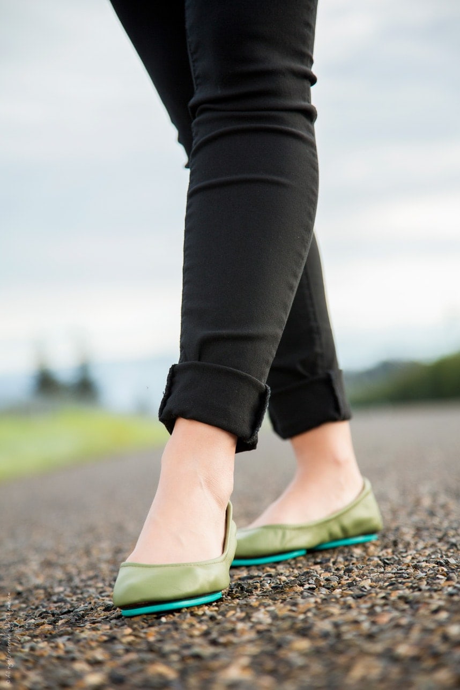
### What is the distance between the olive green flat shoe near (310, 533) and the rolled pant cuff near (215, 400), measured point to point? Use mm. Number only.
392

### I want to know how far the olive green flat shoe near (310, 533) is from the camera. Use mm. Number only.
1418

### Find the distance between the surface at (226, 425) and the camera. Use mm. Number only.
1121

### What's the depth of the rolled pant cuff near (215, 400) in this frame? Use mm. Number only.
1119

